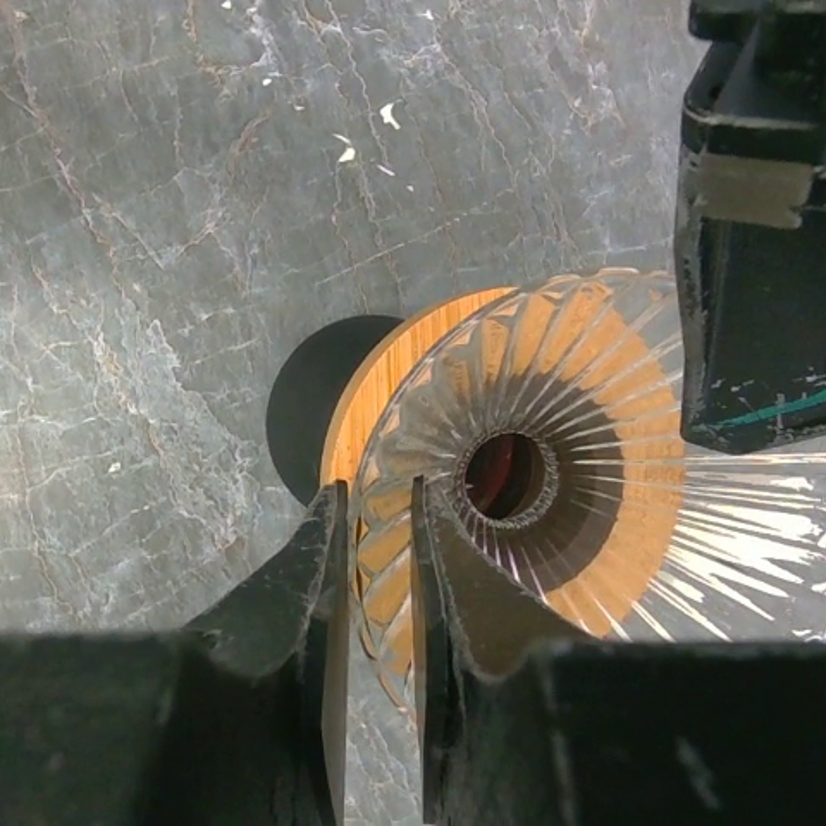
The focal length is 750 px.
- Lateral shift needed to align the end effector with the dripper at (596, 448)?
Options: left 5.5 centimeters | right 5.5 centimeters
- right 5.5 centimeters
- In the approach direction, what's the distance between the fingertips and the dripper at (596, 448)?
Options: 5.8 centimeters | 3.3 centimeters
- 3.3 centimeters
